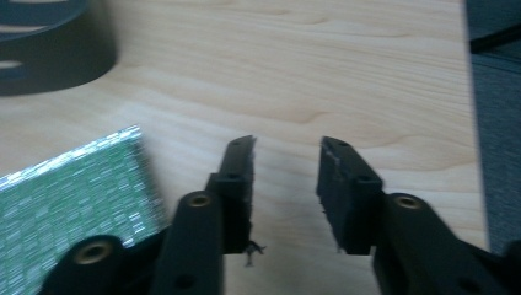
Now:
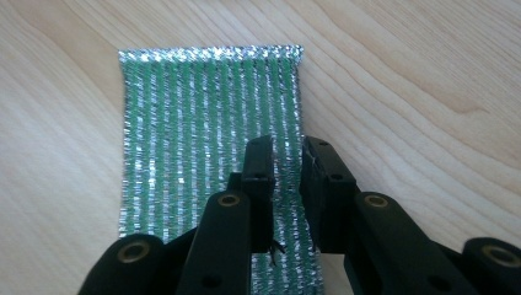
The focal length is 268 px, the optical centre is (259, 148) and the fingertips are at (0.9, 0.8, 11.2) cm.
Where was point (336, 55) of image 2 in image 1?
[181, 120]
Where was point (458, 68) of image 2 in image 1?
[289, 89]
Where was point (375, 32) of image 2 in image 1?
[210, 90]
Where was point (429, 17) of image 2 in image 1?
[251, 63]
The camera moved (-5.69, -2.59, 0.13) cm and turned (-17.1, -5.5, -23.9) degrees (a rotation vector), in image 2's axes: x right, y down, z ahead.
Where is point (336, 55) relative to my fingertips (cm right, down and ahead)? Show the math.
In image 1: (181, 120)
Lens distortion: small
With the camera's turn undone = (181, 120) rotated by (17.1, 5.5, 23.9) degrees = (238, 11)
Parallax in x = 238 - 336 = -98 px
Pixels from centre = 238 - 259 = -21 px
Depth = (focal length · move right - pixels from centre · move ahead) / parallax = (268 · (-5.69) - (-21) · 0.13) / (-98) = (-1524.92 - (-2.73)) / (-98) = -1522.19 / (-98) = 15.5 cm
Right of the camera = (x - centre x) · depth / focal length = (336 - 259) · 15.5 / 268 = 4.5 cm
Down from the camera = (y - centre y) · depth / focal length = (55 - 148) · 15.5 / 268 = -5.4 cm
Offset = (right, down, depth) - fingertips = (4.5, -5.4, 15.5) - (0.9, 0.8, 11.2) = (3.6, -6.2, 4.3) cm
Between the fingers? no
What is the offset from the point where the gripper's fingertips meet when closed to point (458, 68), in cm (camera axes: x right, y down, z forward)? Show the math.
In image 1: (289, 89)
Lens distortion: small
With the camera's turn undone = (289, 89) rotated by (17.1, 5.5, 23.9) degrees = (362, 23)
Parallax in x = 362 - 458 = -96 px
Pixels from centre = 362 - 259 = 103 px
Depth = (focal length · move right - pixels from centre · move ahead) / parallax = (268 · (-5.69) - 103 · 0.13) / (-96) = (-1524.92 - 13.39) / (-96) = -1538.31 / (-96) = 16.0 cm
Right of the camera ≈ 12.1 cm
Down from the camera ≈ -4.8 cm
Offset = (right, down, depth) - fingertips = (12.1, -4.8, 16.0) - (0.9, 0.8, 11.2) = (11.2, -5.6, 4.8) cm
Between the fingers? no
